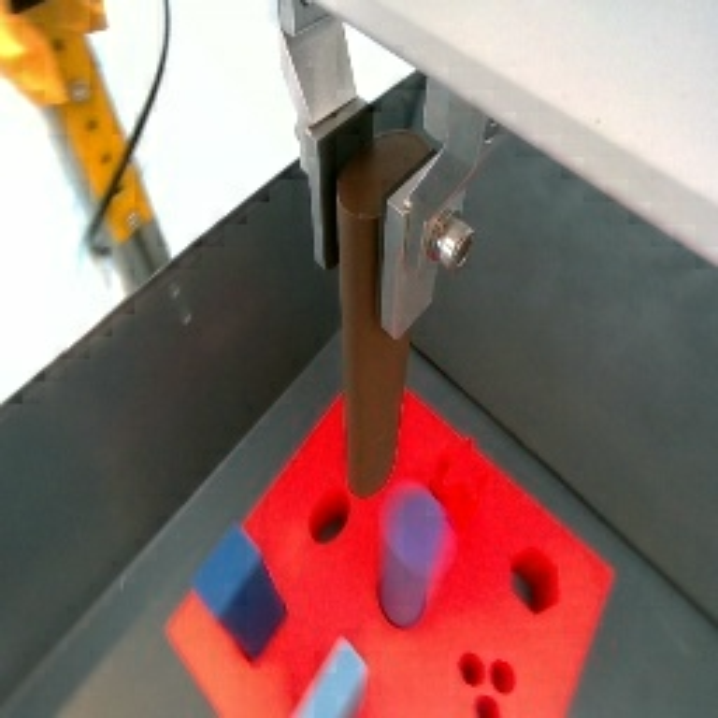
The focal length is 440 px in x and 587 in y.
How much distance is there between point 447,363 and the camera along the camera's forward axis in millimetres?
446

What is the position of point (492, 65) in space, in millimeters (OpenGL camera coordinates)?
(23, 35, -70)

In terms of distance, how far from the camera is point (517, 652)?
0.29m

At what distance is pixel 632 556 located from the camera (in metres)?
0.37

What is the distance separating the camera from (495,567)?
0.32 metres

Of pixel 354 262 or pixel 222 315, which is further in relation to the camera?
pixel 222 315

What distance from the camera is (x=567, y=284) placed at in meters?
0.38

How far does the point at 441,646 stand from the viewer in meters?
0.29

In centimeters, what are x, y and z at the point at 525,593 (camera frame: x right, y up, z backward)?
(13.9, -13.9, -34.4)

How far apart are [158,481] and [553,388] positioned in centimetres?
35.1

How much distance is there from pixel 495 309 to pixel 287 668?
0.29 meters

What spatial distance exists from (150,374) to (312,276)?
16.5 cm

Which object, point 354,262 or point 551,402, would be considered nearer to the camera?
point 354,262

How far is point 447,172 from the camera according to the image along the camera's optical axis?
11.1cm

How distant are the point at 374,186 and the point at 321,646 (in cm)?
25.2

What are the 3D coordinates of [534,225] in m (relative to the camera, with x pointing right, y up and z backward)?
(0.166, 0.090, -0.394)

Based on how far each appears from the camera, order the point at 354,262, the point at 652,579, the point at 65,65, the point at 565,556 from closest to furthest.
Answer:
the point at 354,262
the point at 65,65
the point at 565,556
the point at 652,579

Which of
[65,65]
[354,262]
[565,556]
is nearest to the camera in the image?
[354,262]

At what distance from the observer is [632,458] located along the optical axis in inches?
14.26

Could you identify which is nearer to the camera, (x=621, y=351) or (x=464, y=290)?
(x=621, y=351)

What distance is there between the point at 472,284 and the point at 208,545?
30.3cm

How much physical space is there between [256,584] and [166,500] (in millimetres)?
177

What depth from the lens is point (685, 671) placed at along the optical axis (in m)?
0.33
